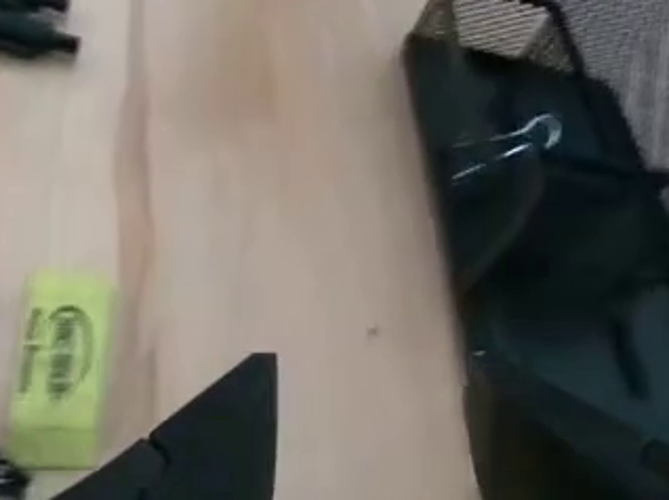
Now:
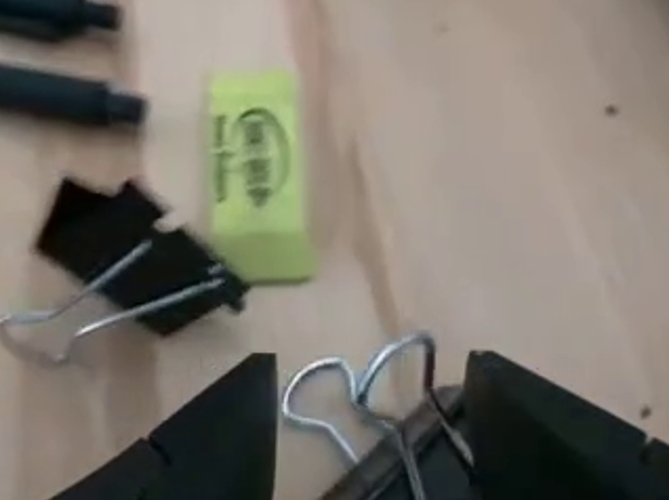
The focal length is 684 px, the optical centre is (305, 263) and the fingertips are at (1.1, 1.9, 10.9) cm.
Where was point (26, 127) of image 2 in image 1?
out of view
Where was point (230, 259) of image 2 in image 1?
[19, 453]
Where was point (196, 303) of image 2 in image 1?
out of view
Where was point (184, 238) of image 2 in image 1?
out of view
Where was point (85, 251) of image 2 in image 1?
out of view
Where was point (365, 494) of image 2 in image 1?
out of view
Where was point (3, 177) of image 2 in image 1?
out of view
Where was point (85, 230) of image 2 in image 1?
out of view
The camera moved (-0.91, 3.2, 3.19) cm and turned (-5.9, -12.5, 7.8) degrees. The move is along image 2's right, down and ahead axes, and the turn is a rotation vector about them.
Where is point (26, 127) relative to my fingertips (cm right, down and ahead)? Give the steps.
Match in image 1: out of view, so can't triangulate
Depth ≈ 15.1 cm
Right of the camera = (x − centre x) × depth ÷ focal length = (26 − 305) × 15.1 ÷ 684 = -6.2 cm
Down from the camera = (y − centre y) × depth ÷ focal length = (127 − 263) × 15.1 ÷ 684 = -3.0 cm
Offset = (right, down, depth) − fingertips = (-6.2, -3.0, 15.1) − (1.1, 1.9, 10.9) = (-7.3, -4.9, 4.2) cm
Is that point where the fingertips would close? no
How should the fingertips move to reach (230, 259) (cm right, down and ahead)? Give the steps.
Match in image 1: (19, 453)
Lens distortion: small
Corrected for the turn = (19, 453) rotated by (5.9, 12.5, -7.8) degrees = (207, 394)
Disparity in y = 394 − 259 = 135 px
Pixels from centre = 394 − 263 = 131 px
Depth = (focal length × move down − pixels from centre × move ahead) ÷ disparity = (684 × 3.2 − 131 × 3.19) ÷ 135 = (2188.8 − 417.89) ÷ 135 = 1770.91 ÷ 135 = 13.1 cm
Right of the camera = (x − centre x) × depth ÷ focal length = (230 − 305) × 13.1 ÷ 684 = -1.4 cm
Down from the camera = (y − centre y) × depth ÷ focal length = (259 − 263) × 13.1 ÷ 684 = -0.1 cm
Offset = (right, down, depth) − fingertips = (-1.4, -0.1, 13.1) − (1.1, 1.9, 10.9) = (-2.5, -2.0, 2.2) cm
Is that point where the fingertips would close? no
